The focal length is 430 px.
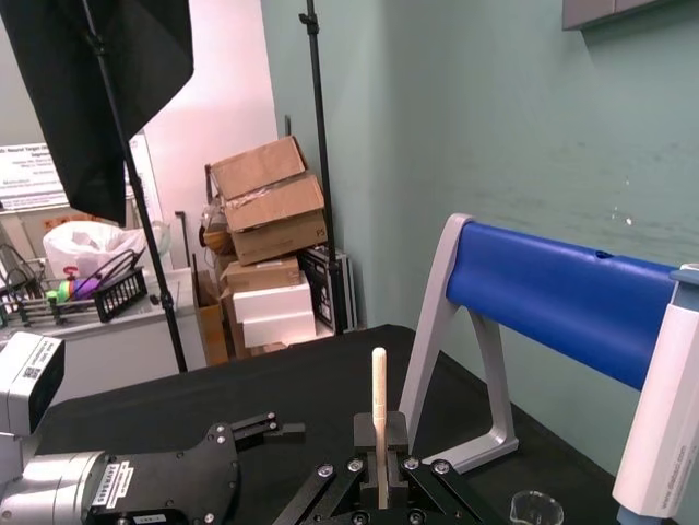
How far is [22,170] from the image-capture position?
88.49 inches

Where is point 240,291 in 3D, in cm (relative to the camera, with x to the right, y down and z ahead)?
(-45.5, 8.8, 173.2)

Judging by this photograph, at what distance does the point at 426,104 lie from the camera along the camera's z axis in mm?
1087

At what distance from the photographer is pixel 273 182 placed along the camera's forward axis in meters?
1.72

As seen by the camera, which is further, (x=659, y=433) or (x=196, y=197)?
(x=196, y=197)

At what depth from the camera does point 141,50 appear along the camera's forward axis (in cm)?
101.6

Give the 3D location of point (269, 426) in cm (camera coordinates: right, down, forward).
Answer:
(-7.0, 13.0, 35.7)

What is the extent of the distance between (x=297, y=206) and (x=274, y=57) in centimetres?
105.6

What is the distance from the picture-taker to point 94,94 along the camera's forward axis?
3.134 ft

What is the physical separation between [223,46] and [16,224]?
1437mm

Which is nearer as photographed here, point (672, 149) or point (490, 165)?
point (672, 149)

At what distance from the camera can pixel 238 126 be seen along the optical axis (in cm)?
247.0

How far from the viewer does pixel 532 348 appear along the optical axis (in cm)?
90.5

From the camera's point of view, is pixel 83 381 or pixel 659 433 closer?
pixel 659 433

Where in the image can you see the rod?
[378, 405]

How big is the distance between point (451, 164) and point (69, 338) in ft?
3.46

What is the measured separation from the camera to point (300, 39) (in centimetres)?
186.7

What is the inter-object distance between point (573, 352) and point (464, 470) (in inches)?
9.52
